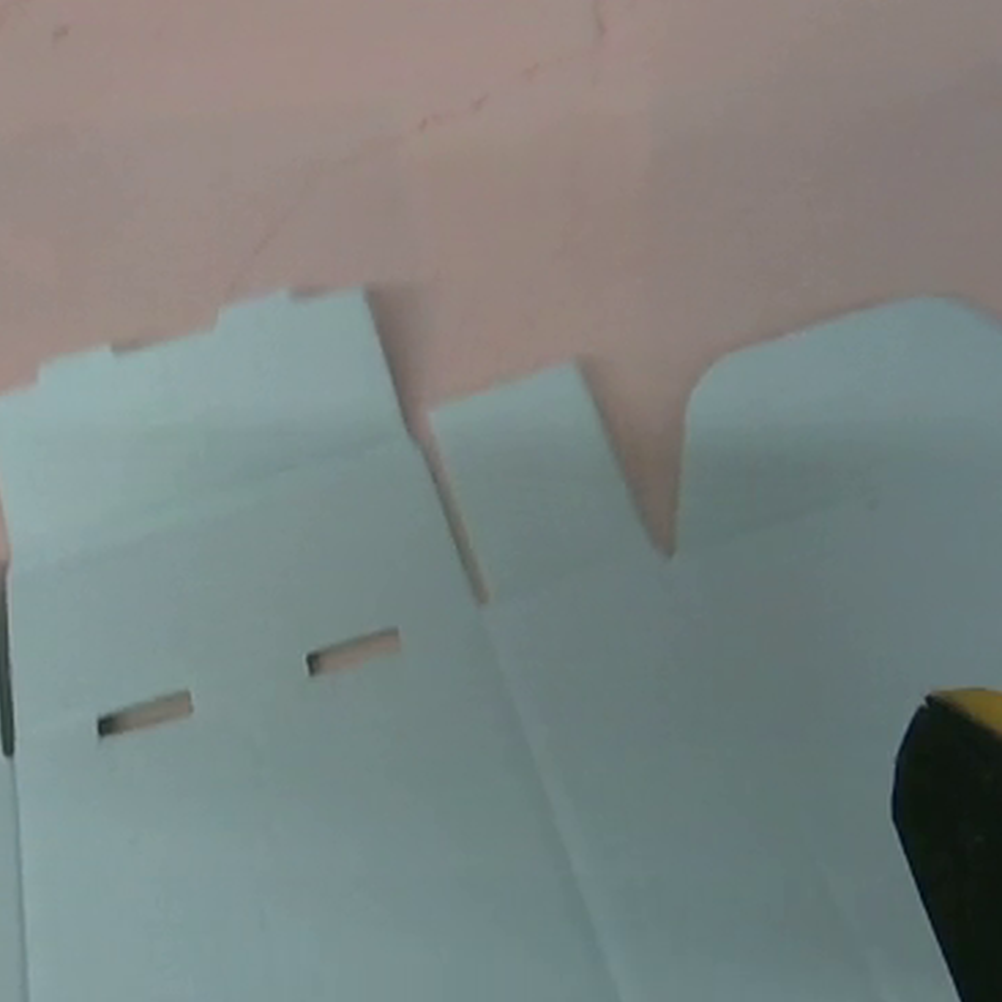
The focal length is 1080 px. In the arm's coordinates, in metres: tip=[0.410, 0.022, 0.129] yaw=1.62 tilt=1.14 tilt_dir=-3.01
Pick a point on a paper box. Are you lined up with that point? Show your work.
Paper box: at (227, 574)
Spot straight below the gripper: (485, 960)
Offset right in the image: about -0.052 m
Offset up in the image: about 0.078 m
Image right, in the arm's axes = (cos(yaw), sin(yaw)) = (cos(1.62), sin(1.62)) = (-0.049, 0.999)
Image up, in the arm's axes = (-sin(yaw), cos(yaw)) = (-0.999, -0.049)
Move = offset right * image right + offset up * image up = -0.052 * (-0.049, 0.999) + 0.078 * (-0.999, -0.049) = (-0.075, -0.056) m
New position = tip + move = (0.410, 0.022) + (-0.075, -0.056) = (0.335, -0.034) m
Length of the move = sqrt((-0.075)^2 + (-0.056)^2) = 0.094 m
Lined up (within 0.02 m)? 0.094 >= 0.02, so no
